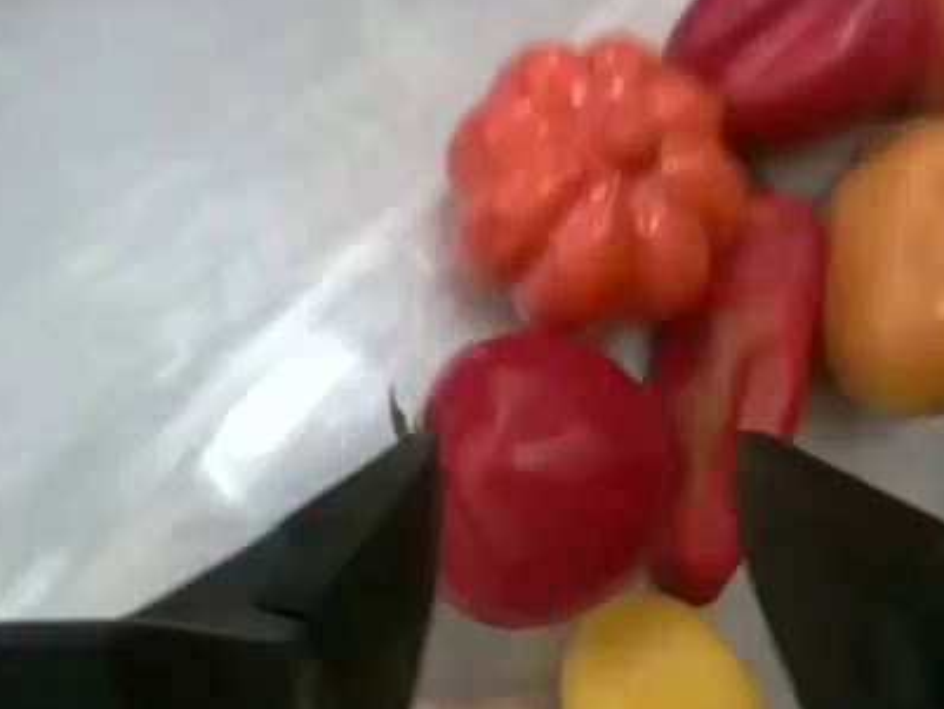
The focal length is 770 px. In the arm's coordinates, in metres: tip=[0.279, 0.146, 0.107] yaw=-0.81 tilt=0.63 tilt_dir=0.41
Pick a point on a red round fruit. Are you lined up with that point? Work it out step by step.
Red round fruit: pixel (547, 472)
Where the gripper would land if lowered straight down: (507, 486)
Error right in the picture ≈ 0.008 m
Error up in the picture ≈ 0.003 m
Picture right, in the arm's axes = (cos(yaw), sin(yaw)) = (cos(-0.81), sin(-0.81)) = (0.689, -0.724)
Picture up, in the arm's axes = (-sin(yaw), cos(yaw)) = (0.724, 0.689)
Move = error right × picture right + error up × picture up = 0.008 × (0.689, -0.724) + 0.003 × (0.724, 0.689) = (0.008, -0.004) m
Target = tip + move = (0.279, 0.146) + (0.008, -0.004) = (0.287, 0.142) m
Length of the move = √(0.008² + (-0.004)²) = 0.009 m
Lined up (within 0.02 m)? 0.009 < 0.02, so yes
